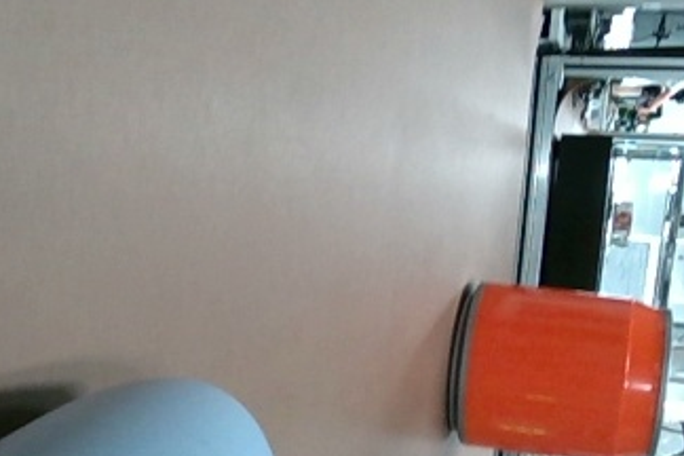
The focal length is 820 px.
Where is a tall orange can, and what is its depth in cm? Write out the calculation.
Position in the image: (556, 368)
Edge pixels: (546, 455), (568, 290)
Size in pixels = sqrt((568 - 546)^2 + (455 - 290)^2) = 166 px
Physical size: about 17.1 cm
Distance = focal length * physical size / size in pixels = 820 * 17.1 / 166 = 84.5 cm
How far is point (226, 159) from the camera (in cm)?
29.9
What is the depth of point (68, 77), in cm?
20.7
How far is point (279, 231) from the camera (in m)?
0.356
